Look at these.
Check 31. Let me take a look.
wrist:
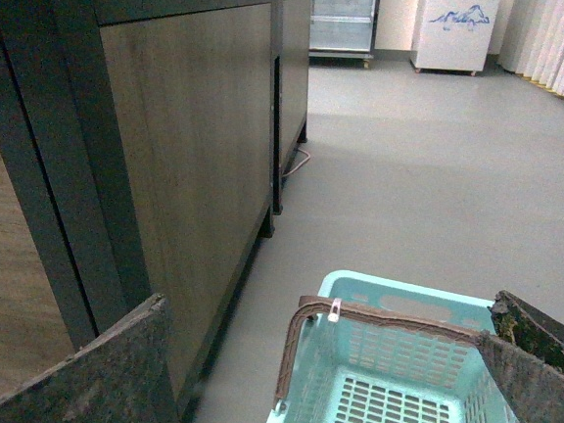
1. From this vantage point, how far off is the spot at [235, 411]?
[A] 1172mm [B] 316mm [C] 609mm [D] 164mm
[C] 609mm
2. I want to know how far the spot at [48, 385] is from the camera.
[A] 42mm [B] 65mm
[B] 65mm
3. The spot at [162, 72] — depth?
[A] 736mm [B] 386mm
[B] 386mm
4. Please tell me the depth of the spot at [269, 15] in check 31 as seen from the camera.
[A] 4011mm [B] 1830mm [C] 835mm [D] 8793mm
[C] 835mm
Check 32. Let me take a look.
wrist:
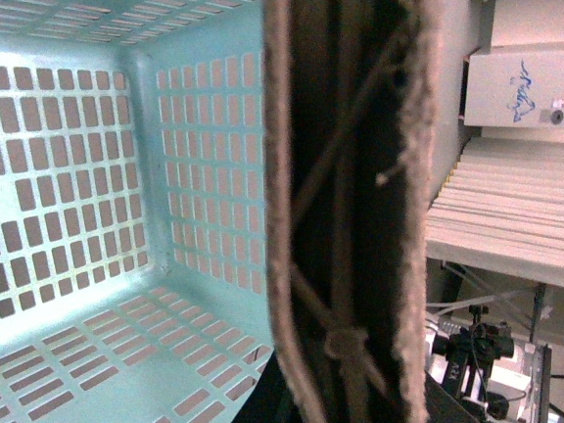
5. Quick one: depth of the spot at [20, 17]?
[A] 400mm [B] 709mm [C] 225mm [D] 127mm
[C] 225mm
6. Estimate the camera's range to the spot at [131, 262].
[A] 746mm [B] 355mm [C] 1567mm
[B] 355mm
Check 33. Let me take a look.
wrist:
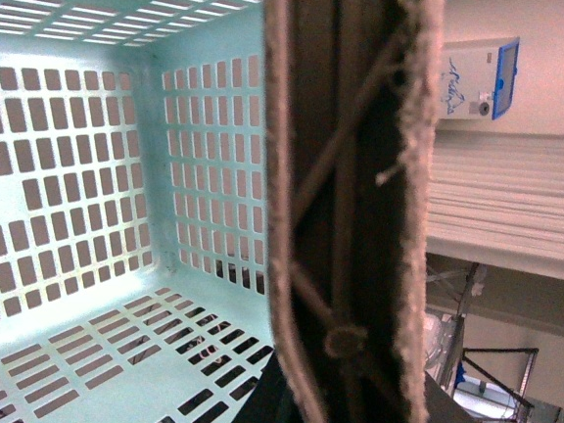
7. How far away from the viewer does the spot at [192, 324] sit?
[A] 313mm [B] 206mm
[A] 313mm
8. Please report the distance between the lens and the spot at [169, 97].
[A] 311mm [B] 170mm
[A] 311mm
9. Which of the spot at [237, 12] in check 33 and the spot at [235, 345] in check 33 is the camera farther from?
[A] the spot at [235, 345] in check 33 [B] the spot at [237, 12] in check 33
[A] the spot at [235, 345] in check 33
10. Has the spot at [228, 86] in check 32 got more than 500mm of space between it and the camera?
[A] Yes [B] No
[B] No
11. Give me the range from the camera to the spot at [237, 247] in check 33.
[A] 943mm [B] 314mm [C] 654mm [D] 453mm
[B] 314mm
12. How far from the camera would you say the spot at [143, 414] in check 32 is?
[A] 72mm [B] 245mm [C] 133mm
[B] 245mm
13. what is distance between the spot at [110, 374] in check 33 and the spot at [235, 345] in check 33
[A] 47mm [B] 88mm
[B] 88mm
